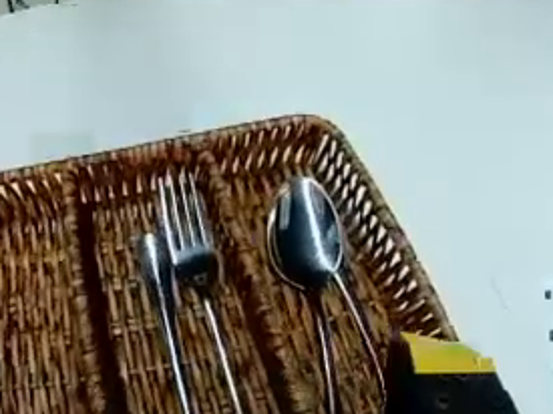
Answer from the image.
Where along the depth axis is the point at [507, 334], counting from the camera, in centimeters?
25.8 cm
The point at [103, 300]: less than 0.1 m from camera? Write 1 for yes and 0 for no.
0
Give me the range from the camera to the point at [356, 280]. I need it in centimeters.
25.6 cm
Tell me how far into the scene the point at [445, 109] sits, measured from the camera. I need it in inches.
15.0 in
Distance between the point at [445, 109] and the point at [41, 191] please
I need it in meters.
0.353 m
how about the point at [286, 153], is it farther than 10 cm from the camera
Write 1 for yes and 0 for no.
1
